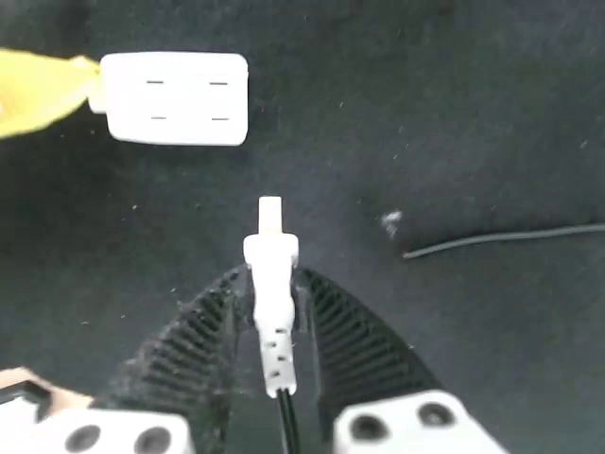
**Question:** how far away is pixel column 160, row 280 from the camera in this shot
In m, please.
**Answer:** Roughly 0.191 m.

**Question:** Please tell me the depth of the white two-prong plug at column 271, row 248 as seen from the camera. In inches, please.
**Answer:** Roughly 5.0 in.

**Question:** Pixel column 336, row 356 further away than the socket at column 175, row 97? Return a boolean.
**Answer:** False

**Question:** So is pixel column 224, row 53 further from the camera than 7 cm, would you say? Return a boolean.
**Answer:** True

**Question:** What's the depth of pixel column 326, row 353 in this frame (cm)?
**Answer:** Roughly 9.5 cm.

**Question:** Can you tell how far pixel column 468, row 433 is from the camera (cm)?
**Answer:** Roughly 7.4 cm.

